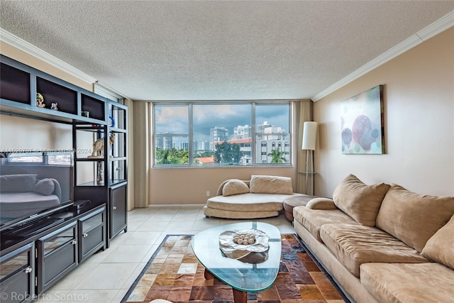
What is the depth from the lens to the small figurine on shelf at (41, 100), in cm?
215.4
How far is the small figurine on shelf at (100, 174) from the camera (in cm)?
329.3
